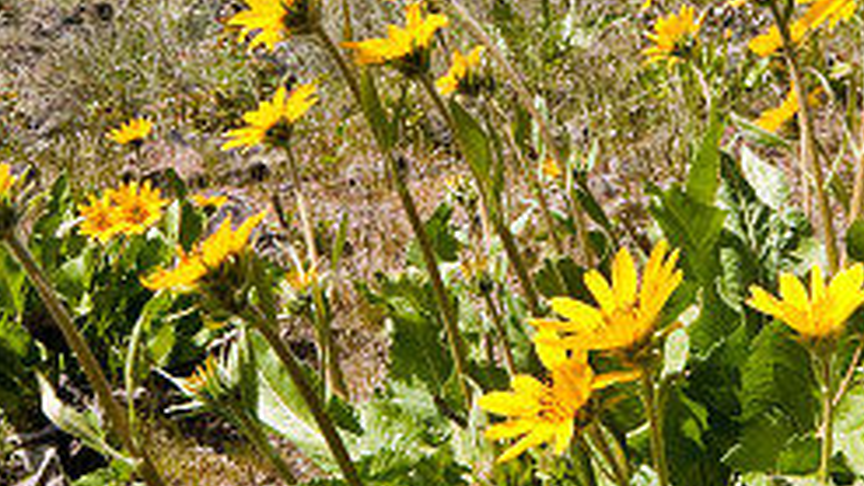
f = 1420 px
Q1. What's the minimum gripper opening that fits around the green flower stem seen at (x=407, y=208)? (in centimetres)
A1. 0.6 cm

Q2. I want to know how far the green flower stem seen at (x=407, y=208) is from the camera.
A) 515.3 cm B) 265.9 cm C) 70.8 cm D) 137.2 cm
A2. C

